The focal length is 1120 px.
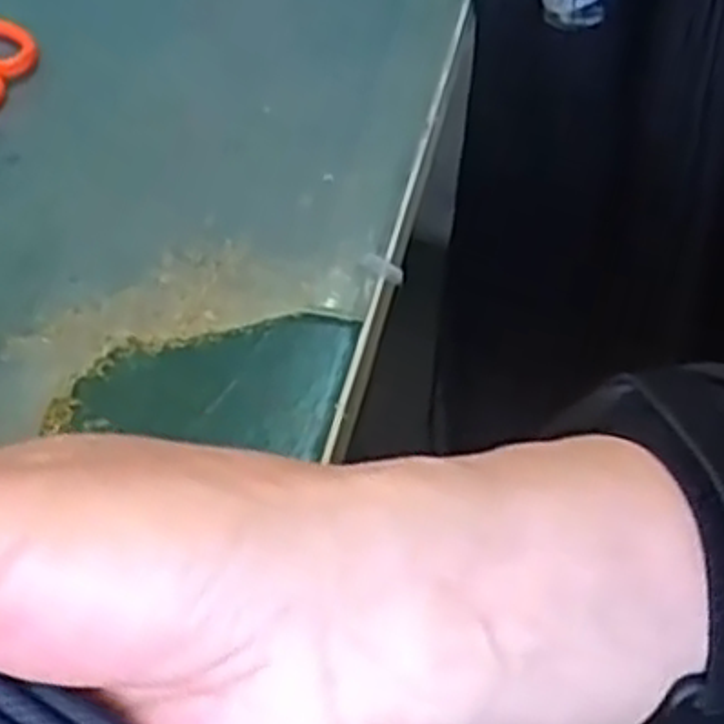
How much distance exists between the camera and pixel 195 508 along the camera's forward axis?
16.4 cm

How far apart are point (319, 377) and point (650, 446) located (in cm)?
18.1

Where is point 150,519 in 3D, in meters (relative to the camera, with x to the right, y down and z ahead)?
(-0.030, 0.023, 0.161)

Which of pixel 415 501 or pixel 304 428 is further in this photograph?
pixel 304 428

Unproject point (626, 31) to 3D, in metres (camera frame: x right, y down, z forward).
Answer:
(0.118, -0.147, 0.496)

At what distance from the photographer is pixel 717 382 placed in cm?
24.0

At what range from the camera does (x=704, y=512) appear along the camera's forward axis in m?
0.211

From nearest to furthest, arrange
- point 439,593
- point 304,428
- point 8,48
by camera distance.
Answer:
point 439,593, point 304,428, point 8,48

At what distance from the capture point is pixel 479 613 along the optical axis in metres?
0.182

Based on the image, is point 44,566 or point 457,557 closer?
point 44,566

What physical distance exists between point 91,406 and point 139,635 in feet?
0.751

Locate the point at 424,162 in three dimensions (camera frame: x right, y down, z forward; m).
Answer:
(0.026, -0.083, 0.466)

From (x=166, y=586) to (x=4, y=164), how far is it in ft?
1.142

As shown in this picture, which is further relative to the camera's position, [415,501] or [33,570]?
[415,501]

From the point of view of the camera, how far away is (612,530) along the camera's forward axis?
0.655 ft

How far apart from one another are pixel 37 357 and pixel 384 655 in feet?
0.836

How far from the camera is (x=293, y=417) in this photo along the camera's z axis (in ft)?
1.229

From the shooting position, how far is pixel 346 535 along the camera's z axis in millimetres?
172

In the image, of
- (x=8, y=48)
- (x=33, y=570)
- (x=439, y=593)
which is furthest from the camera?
(x=8, y=48)

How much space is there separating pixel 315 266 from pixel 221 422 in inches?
3.06

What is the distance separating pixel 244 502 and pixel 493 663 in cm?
5.0

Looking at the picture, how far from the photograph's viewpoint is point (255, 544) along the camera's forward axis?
0.165 meters

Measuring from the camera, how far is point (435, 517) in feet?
0.586
